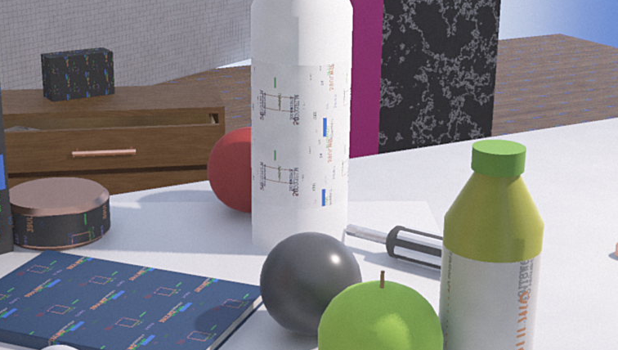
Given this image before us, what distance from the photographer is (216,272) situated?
2.535 feet

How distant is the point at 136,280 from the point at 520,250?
0.289 meters

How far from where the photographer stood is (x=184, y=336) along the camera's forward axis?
0.654 metres

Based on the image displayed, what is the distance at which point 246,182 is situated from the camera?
0.856 meters

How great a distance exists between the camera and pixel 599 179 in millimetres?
1000

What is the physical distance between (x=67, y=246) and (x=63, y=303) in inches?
4.54

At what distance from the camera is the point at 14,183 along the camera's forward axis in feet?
7.818

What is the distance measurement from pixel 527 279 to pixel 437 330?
58 millimetres

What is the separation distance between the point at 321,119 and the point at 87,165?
169.8 cm

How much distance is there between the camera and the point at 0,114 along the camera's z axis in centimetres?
77.1

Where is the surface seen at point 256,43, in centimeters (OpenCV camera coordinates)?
(-3.9, -9.7, 77.1)

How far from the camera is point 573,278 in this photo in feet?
2.545

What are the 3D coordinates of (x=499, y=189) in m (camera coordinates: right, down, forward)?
(0.105, 0.008, 0.576)

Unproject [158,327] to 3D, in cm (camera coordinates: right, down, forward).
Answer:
(-9.6, 9.7, 66.6)

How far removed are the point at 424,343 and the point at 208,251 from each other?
0.280m

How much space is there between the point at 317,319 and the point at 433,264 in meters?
0.153

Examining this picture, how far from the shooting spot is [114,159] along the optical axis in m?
2.397

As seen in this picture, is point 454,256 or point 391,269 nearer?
point 454,256

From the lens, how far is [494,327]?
0.588 m
